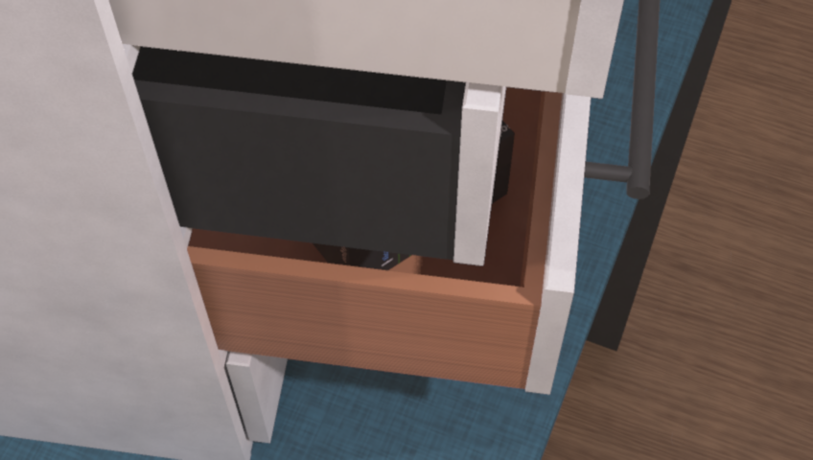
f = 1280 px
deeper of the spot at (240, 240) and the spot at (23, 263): the spot at (240, 240)
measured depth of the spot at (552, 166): 23.0 inches
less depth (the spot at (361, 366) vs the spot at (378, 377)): the spot at (361, 366)
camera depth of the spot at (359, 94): 22.2 inches
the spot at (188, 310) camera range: 22.3 inches
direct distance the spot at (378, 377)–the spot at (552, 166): 9.3 inches
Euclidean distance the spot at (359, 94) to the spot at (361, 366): 5.7 inches
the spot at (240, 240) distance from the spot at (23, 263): 5.5 inches
